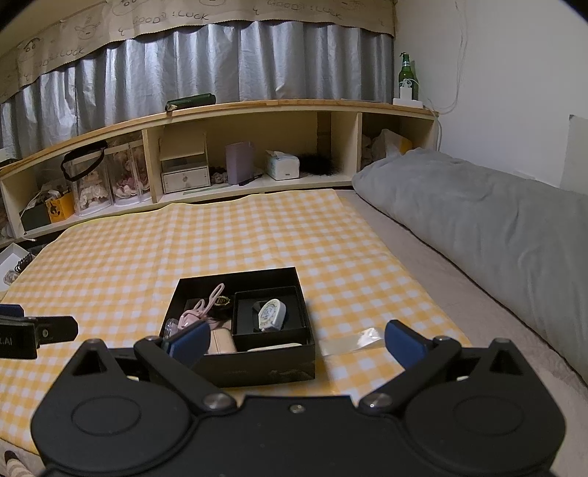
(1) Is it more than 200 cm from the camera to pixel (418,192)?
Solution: no
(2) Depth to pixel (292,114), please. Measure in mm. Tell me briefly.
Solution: Pixel (292,114) is at a depth of 1000 mm.
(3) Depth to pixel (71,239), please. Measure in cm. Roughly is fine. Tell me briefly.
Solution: From the lens, pixel (71,239) is about 63 cm away.
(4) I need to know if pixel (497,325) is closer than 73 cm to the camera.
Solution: yes
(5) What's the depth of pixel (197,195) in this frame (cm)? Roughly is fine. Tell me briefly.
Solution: Measured from the camera, pixel (197,195) is 84 cm away.
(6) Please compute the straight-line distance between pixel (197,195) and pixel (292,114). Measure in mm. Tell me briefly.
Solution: Measured point to point, pixel (197,195) and pixel (292,114) are 502 mm apart.
